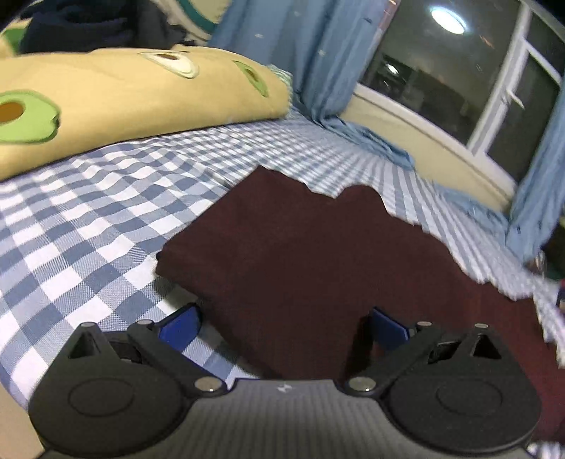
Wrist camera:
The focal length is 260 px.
the spot at pixel (240,287) further from lens than the spot at pixel (380,95)
Answer yes or no.
=> No.
How much distance separates the camera from the spot at pixel (427,156)? Answer in a sentence.
=> From the viewpoint of this photo, the spot at pixel (427,156) is 48.5 inches away.
Camera distance of the spot at pixel (145,196)? Answer in a sentence.
=> The z-distance from the camera to the spot at pixel (145,196) is 8.3 inches.
Assess if the spot at pixel (359,70) is at a larger distance from the camera than the spot at pixel (100,273). Answer yes or no.
=> Yes.
Estimate depth: the spot at pixel (128,401). Answer in a sentence.
=> By my estimate, the spot at pixel (128,401) is 1.8 inches from the camera.
